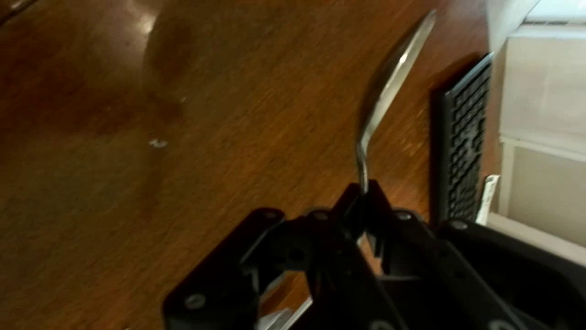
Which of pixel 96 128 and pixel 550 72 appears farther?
pixel 550 72

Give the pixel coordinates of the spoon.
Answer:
[397,75]

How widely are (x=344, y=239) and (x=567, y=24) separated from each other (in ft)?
9.138

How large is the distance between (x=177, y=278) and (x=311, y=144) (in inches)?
6.02

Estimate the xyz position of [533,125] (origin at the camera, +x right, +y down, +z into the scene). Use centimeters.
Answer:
(168.8, -28.7, 238.8)

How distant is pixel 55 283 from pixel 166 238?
6.6 cm

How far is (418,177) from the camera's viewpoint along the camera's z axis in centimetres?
45.1

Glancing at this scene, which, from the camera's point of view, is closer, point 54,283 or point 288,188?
point 54,283

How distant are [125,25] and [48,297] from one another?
0.162m

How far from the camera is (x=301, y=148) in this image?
29.3 centimetres

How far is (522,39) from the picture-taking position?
2.205m

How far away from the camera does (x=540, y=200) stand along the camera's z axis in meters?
2.517

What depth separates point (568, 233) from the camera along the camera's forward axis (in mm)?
2448

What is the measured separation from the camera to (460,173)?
0.487 m

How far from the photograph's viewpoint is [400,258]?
112 mm

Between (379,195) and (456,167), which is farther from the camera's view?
(456,167)

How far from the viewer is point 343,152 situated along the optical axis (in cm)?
33.1

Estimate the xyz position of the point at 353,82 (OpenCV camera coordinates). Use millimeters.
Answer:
(54, -77, 309)
